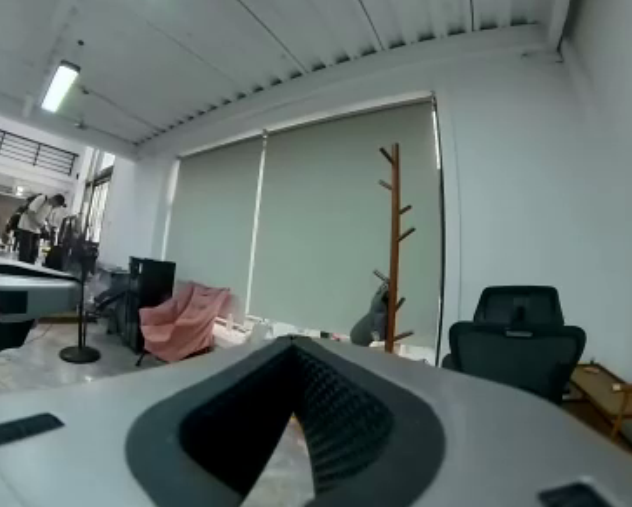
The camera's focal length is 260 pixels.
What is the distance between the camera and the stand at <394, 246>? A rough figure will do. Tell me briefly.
From the viewpoint of this photo, the stand at <394, 246> is 106 cm away.
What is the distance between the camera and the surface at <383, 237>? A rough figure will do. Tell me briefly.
From the viewpoint of this photo, the surface at <383, 237> is 212 cm away.
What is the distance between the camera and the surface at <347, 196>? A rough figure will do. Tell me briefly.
From the viewpoint of this photo, the surface at <347, 196> is 227 cm away.
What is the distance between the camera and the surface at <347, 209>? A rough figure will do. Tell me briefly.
From the viewpoint of this photo, the surface at <347, 209> is 226 cm away.
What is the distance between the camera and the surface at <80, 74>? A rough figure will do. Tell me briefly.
From the viewpoint of this photo, the surface at <80, 74> is 183 cm away.
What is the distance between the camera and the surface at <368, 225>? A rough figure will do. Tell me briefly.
From the viewpoint of this photo, the surface at <368, 225> is 218 cm away.
